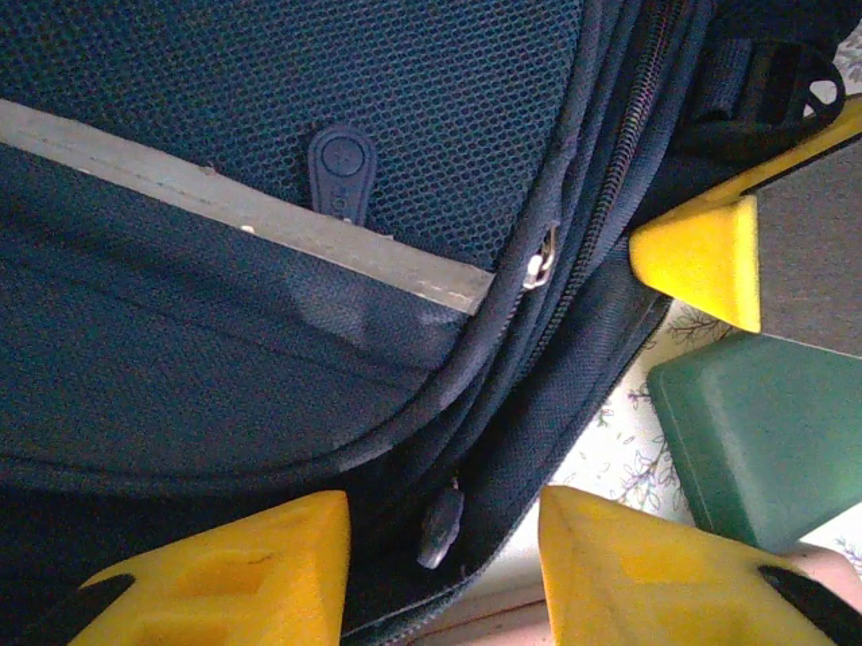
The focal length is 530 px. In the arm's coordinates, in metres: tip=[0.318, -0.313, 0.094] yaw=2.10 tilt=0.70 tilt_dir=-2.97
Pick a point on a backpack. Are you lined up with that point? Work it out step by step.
Backpack: at (375, 127)
Going straight down, the gripper lands at: (424, 504)
Gap right in the picture ≈ -0.014 m
Gap up in the picture ≈ 0.069 m
Picture right, in the arm's axes = (cos(yaw), sin(yaw)) = (cos(2.10), sin(2.10)) = (-0.505, 0.863)
Picture up, in the arm's axes = (-sin(yaw), cos(yaw)) = (-0.863, -0.505)
Move = gap right × picture right + gap up × picture up = -0.014 × (-0.505, 0.863) + 0.069 × (-0.863, -0.505) = (-0.052, -0.047) m
Goal = tip + move = (0.318, -0.313) + (-0.052, -0.047) = (0.266, -0.360) m
Length of the move = √((-0.052)² + (-0.047)²) = 0.070 m
Lined up (within 0.02 m)? 0.070 ≥ 0.02, so no
